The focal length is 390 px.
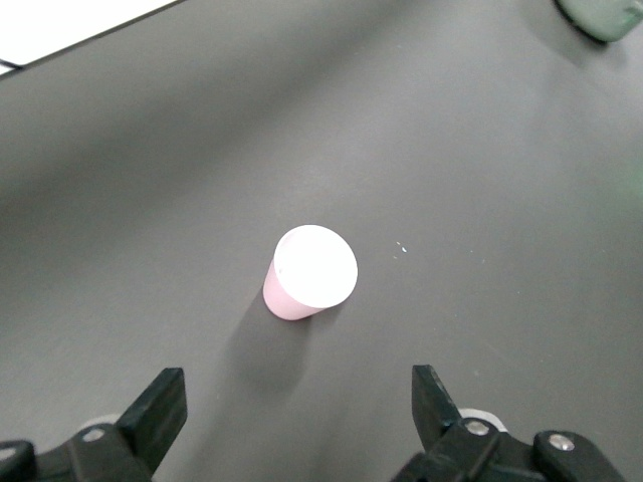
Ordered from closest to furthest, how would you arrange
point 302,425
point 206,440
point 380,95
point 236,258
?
point 206,440 < point 302,425 < point 236,258 < point 380,95

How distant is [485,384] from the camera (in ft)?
1.464

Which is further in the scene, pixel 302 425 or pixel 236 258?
pixel 236 258

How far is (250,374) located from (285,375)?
3.3 centimetres

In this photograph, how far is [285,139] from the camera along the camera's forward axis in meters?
0.489

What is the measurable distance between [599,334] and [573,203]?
0.792 ft

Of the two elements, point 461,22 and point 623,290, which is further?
point 461,22

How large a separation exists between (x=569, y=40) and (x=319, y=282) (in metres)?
1.083

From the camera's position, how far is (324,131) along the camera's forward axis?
1.708 feet

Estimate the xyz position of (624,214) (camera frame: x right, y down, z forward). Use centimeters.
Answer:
(56.9, -5.9, 73.2)

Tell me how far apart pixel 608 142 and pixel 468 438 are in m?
0.978

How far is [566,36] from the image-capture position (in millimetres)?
1005

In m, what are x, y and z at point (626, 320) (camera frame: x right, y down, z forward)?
(0.465, 0.116, 0.594)

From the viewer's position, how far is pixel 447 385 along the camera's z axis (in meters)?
0.426

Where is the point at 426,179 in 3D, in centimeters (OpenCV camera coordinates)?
(14.6, -9.5, 55.9)

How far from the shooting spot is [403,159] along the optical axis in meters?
0.558

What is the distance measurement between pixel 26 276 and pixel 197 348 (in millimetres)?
151

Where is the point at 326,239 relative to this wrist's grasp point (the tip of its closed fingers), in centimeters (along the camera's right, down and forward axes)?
(1.2, -6.7, 18.6)

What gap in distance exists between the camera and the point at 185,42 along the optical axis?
49.4cm

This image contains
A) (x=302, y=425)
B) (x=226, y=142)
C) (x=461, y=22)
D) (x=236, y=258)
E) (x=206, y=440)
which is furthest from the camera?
(x=461, y=22)

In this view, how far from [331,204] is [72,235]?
26.8 centimetres

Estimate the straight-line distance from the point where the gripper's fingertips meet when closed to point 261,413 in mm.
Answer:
203

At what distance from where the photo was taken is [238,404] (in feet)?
1.112

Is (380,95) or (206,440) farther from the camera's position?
(380,95)

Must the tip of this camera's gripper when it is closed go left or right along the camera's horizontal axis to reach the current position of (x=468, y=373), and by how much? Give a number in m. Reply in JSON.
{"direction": "right", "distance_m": 0.175}

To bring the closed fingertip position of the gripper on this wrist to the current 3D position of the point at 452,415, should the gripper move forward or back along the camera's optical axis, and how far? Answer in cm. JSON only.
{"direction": "back", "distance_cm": 4.9}

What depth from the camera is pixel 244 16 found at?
1.831 ft
